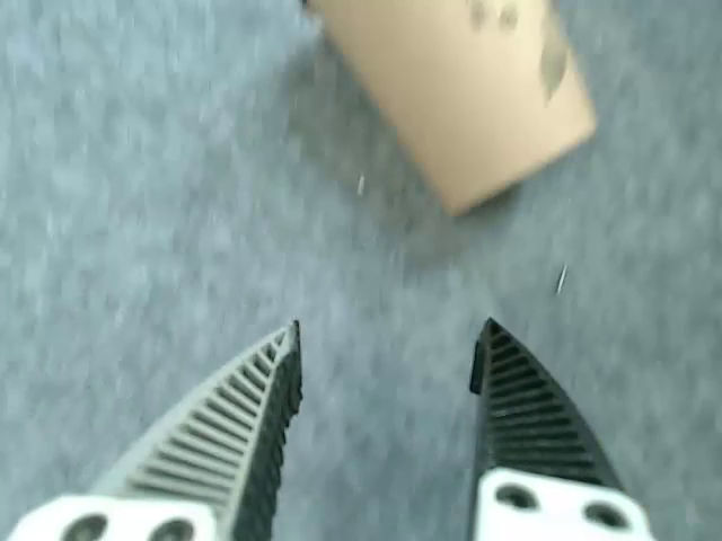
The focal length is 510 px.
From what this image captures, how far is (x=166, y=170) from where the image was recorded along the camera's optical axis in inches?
7.18

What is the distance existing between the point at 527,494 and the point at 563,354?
0.392ft

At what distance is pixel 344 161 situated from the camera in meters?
0.189

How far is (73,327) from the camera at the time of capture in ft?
0.536

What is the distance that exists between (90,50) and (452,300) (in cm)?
16.0

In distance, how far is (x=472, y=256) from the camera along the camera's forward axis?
0.185m

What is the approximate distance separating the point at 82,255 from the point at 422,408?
0.124 m

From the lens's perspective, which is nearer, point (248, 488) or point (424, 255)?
point (248, 488)

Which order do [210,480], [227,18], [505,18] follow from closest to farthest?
[210,480]
[505,18]
[227,18]

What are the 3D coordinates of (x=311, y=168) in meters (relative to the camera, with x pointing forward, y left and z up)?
(0.187, 0.014, 0.035)

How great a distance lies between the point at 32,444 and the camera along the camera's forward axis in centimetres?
15.6

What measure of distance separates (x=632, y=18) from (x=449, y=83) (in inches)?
4.82

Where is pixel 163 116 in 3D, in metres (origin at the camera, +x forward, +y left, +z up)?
(0.187, 0.068, 0.054)

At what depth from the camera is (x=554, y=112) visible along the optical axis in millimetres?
142

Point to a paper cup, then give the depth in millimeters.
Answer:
(461, 90), 141 millimeters

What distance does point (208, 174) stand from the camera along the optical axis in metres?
0.183

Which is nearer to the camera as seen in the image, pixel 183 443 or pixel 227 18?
pixel 183 443

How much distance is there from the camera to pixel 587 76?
20.3cm
